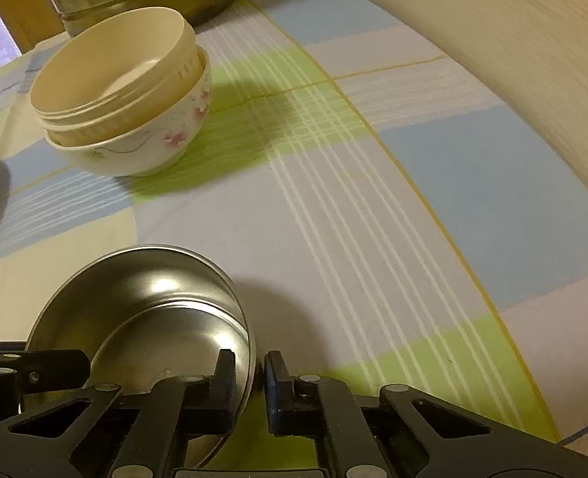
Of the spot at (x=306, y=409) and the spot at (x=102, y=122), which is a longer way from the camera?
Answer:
spot at (x=102, y=122)
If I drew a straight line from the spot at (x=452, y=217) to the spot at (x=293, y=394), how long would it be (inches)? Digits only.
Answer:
6.6
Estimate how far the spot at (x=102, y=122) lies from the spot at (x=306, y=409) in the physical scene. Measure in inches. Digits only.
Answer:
7.5
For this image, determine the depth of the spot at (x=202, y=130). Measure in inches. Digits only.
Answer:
11.9
